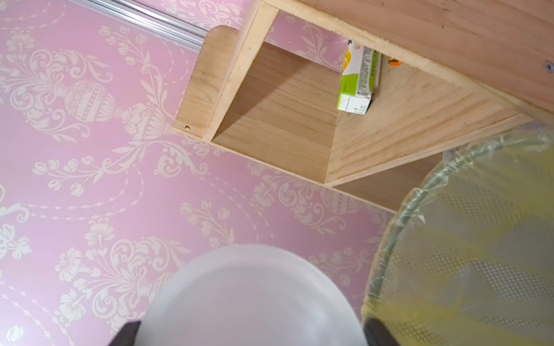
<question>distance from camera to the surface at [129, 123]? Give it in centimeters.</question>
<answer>73.6 centimeters</answer>
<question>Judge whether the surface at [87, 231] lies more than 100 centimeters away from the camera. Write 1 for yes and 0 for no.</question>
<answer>0</answer>
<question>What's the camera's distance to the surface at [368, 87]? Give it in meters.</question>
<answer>0.541 meters</answer>
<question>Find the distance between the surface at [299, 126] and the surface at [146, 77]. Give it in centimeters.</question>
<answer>35.3 centimeters</answer>
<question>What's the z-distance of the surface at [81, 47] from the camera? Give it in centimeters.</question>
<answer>73.1 centimeters</answer>
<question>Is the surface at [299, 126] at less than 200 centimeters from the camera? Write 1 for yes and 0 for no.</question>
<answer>1</answer>
